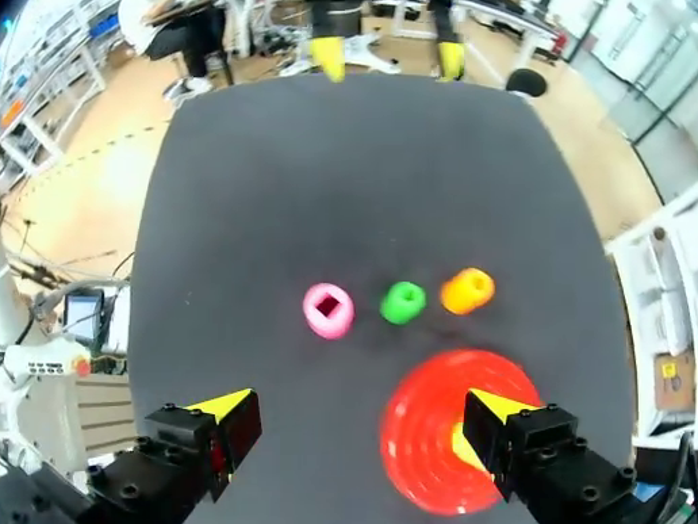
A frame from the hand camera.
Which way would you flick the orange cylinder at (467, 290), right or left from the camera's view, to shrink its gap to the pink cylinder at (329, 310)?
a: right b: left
b

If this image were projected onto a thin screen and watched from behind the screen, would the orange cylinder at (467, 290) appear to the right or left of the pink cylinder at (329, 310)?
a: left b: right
a

